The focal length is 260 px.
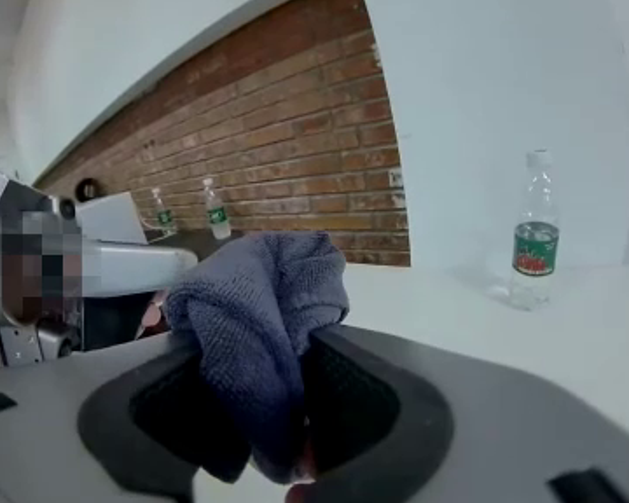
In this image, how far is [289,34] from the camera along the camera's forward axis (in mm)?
536

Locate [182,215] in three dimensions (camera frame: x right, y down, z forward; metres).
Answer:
(-0.592, -0.146, 1.082)

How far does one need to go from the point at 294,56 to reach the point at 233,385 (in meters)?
0.73

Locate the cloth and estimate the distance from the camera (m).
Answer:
(259, 320), 0.092 m

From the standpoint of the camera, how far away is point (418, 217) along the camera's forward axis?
1.566 ft

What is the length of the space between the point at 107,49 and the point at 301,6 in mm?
876

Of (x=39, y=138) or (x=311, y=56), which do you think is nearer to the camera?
(x=311, y=56)

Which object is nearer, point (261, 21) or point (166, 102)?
point (261, 21)

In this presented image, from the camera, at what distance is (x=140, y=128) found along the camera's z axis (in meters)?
0.96

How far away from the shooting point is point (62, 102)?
3.326 ft

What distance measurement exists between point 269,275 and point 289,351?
3.0 centimetres

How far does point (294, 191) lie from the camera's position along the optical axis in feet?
2.54

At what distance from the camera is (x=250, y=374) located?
3.50 inches

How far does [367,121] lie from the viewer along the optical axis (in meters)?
0.59

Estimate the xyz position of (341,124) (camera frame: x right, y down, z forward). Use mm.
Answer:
(77, -318, 620)

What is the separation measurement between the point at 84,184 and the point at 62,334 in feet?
6.24

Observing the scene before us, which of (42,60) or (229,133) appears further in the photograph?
(42,60)

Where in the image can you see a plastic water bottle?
[537, 240]

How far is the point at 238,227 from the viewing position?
0.95m
